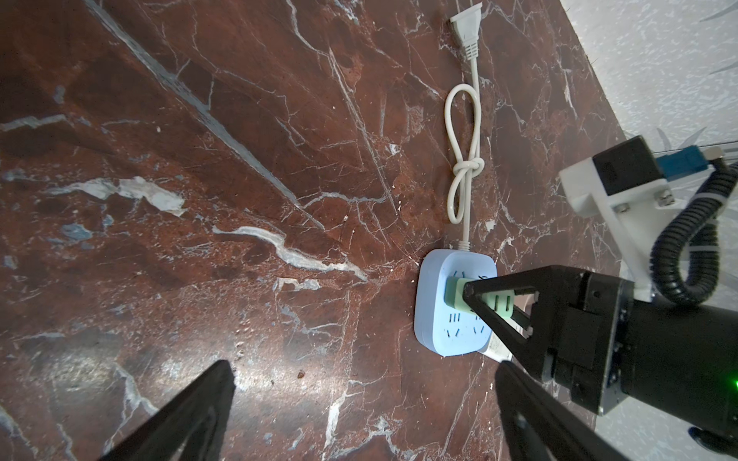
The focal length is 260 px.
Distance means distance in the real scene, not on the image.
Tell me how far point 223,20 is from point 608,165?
26.1cm

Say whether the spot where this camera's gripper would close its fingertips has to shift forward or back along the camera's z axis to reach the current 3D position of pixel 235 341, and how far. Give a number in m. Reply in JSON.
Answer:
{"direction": "forward", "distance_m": 0.085}

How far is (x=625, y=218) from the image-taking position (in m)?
0.160

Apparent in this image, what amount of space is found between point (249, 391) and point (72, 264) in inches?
4.95

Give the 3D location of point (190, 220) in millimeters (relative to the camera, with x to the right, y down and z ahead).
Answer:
(-110, -5, 162)

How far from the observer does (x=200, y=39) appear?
161 mm

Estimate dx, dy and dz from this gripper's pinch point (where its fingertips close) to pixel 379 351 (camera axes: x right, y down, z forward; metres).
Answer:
(0.012, 0.057, 0.152)

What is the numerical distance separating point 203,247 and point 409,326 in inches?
7.76

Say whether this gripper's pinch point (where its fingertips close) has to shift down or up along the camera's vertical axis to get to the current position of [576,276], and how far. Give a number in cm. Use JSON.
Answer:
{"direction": "up", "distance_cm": 2.6}

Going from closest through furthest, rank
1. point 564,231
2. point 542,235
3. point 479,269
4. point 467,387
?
1. point 479,269
2. point 467,387
3. point 542,235
4. point 564,231

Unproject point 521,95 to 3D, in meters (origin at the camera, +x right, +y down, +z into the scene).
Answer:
(0.215, -0.175, 0.361)

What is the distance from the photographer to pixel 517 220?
0.369 metres

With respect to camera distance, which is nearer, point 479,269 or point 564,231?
point 479,269

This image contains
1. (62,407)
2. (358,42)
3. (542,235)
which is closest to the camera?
(62,407)

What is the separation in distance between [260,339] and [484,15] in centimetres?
40.2

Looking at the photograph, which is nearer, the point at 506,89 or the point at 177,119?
the point at 177,119

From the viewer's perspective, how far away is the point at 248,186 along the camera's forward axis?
0.587 ft

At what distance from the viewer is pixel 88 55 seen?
0.443ft

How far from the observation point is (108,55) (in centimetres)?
13.9

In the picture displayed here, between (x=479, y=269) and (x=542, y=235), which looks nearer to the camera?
(x=479, y=269)

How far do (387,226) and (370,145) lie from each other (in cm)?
7.0

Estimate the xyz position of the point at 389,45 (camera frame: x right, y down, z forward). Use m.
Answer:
(0.021, -0.158, 0.238)

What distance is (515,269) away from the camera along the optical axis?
373 mm

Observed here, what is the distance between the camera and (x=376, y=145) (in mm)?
234

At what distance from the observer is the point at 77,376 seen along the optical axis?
0.138 metres

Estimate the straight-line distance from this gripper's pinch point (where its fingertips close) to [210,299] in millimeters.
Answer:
127

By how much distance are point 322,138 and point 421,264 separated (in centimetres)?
14.9
